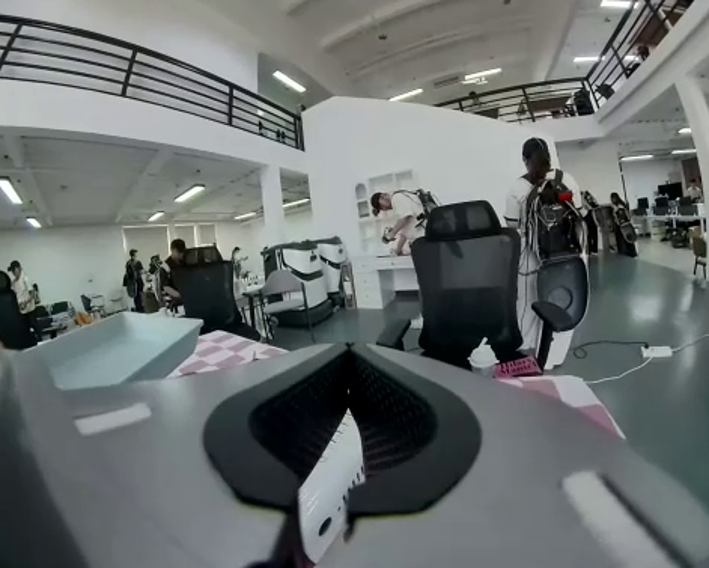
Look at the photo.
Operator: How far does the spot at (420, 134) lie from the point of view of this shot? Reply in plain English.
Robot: I'd estimate 2.85 m.
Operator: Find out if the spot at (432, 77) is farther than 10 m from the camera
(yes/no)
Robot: no
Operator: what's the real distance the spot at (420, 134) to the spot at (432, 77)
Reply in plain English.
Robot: Roughly 5.65 m in a straight line.
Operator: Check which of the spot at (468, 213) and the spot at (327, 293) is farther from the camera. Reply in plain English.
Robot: The more distant is the spot at (327, 293).
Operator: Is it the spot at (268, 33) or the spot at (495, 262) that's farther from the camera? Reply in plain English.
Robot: The farther one is the spot at (268, 33).
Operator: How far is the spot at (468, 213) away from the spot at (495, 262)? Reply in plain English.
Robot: About 0.26 m.
